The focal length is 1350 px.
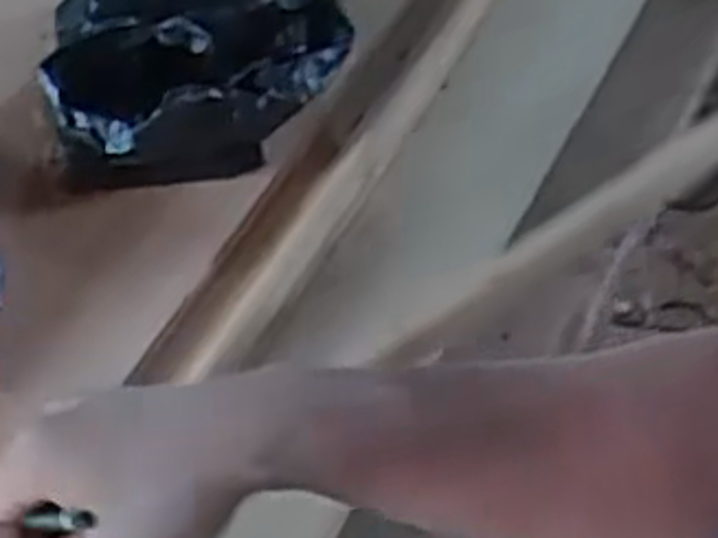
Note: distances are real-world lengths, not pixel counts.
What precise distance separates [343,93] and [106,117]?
173 mm

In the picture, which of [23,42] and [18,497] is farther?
[23,42]

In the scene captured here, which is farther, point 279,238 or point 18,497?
point 279,238

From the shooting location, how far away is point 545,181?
38.50 inches

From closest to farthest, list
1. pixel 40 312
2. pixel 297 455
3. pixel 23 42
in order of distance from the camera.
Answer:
pixel 297 455
pixel 40 312
pixel 23 42

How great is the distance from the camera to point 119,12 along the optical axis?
877mm

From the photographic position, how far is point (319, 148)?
35.78 inches

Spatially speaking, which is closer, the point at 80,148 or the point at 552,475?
the point at 552,475

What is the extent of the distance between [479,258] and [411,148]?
0.284 feet

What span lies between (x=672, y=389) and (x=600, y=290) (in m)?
0.45

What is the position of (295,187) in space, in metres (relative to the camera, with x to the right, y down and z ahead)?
(-0.042, -0.054, 0.895)

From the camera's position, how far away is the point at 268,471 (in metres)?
0.55

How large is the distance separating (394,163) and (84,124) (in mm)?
212

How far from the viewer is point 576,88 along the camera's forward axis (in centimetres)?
101.0

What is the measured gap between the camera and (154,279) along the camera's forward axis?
2.774ft

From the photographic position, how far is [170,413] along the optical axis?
56.8 centimetres

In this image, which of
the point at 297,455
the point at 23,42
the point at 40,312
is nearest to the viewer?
the point at 297,455

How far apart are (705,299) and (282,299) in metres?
1.36

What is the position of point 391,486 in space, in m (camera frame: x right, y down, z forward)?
(0.012, 0.088, 0.559)

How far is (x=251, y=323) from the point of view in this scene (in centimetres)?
81.8

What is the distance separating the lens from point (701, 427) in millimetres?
549

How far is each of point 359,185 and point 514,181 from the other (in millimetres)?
126

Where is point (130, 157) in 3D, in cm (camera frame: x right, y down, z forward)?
(-14.5, -7.1, 85.0)
